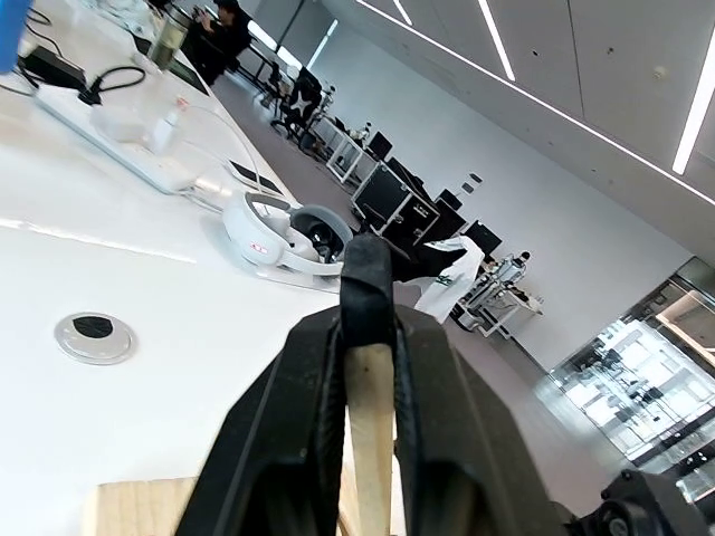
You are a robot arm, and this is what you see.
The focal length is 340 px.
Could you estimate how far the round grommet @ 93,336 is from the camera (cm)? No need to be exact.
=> 29 cm from the camera.
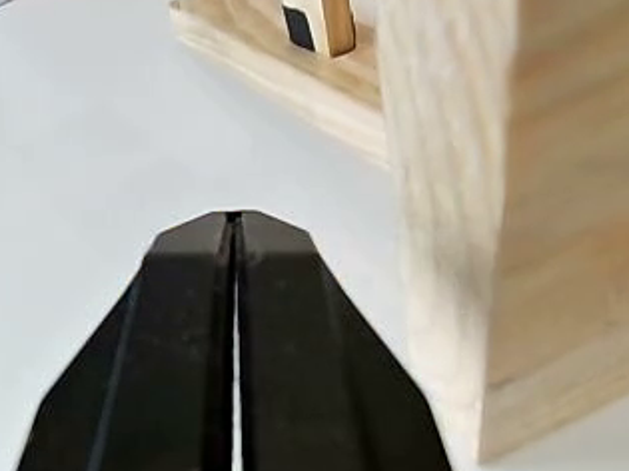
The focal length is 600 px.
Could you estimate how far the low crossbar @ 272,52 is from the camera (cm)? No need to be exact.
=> 23 cm from the camera.
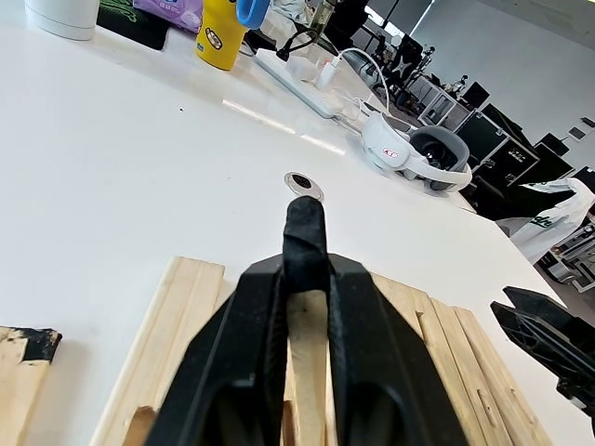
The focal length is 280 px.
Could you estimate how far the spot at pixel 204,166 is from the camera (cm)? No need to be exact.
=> 29 cm from the camera.
